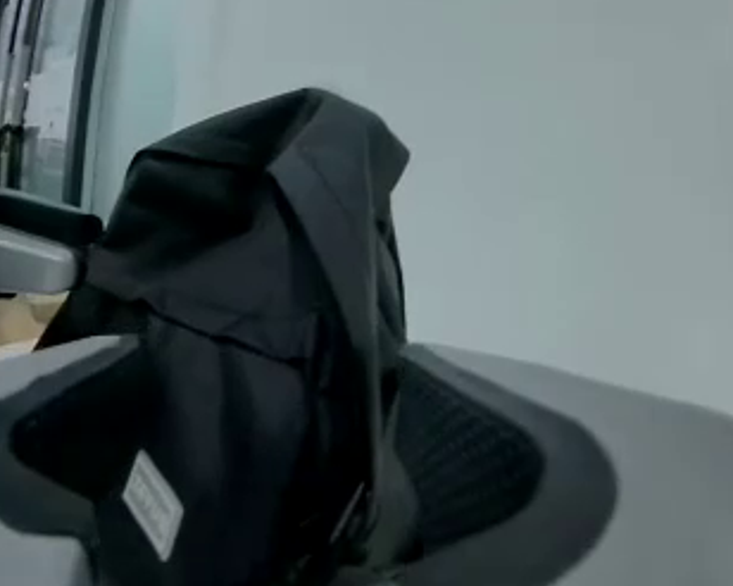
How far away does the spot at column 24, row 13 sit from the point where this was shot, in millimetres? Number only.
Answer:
973
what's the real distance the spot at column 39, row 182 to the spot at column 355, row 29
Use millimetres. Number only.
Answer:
1784
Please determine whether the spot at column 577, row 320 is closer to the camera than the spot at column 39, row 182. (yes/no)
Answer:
Yes
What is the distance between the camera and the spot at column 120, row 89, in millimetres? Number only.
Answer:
1048
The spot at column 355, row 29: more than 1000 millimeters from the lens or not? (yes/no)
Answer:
No
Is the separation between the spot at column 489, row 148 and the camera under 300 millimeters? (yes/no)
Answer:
No
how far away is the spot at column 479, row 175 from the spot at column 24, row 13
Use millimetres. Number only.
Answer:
2434
